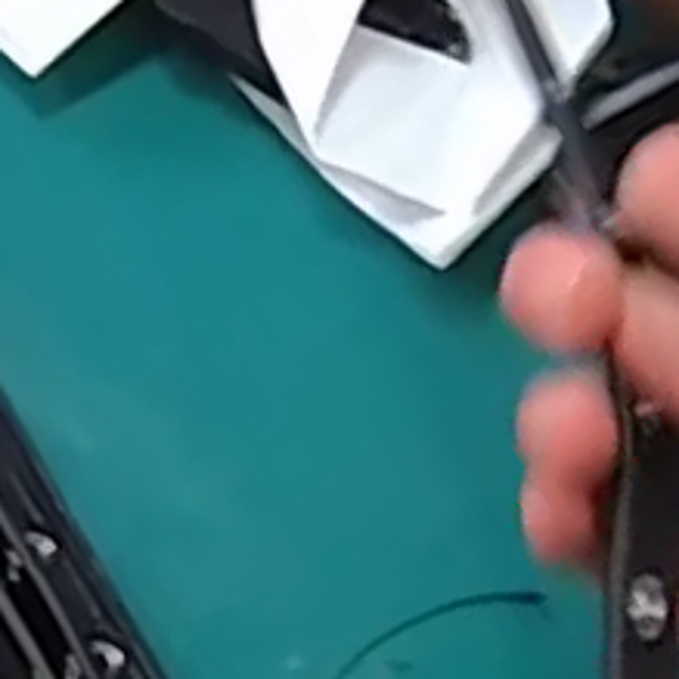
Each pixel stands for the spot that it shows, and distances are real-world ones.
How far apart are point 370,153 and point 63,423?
0.103 m

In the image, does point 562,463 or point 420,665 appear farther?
point 420,665

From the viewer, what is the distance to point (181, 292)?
18.06 inches

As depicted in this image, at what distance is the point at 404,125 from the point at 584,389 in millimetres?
200

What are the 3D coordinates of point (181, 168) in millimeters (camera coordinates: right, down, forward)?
(-43, -47, 480)

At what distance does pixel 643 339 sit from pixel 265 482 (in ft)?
0.573

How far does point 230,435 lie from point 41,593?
74 millimetres

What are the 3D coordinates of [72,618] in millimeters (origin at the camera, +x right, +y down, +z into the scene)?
(-58, 60, 388)

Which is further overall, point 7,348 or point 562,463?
point 7,348

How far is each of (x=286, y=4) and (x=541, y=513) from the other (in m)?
0.240

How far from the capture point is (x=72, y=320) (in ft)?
1.485

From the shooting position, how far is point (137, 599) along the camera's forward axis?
410mm

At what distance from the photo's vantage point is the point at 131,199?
0.474 metres

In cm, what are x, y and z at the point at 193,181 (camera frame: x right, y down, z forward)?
(-4.0, -4.3, 47.8)

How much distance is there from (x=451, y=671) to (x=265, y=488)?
0.206 feet

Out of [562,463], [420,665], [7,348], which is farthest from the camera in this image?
[7,348]

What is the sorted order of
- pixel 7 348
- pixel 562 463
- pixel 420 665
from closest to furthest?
1. pixel 562 463
2. pixel 420 665
3. pixel 7 348

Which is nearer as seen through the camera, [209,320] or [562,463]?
[562,463]

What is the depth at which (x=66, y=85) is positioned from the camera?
1.612 feet

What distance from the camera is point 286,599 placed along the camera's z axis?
0.413m

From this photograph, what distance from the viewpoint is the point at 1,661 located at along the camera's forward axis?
1.246 ft

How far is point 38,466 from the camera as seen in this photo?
422mm

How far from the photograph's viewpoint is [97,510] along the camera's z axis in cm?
42.2
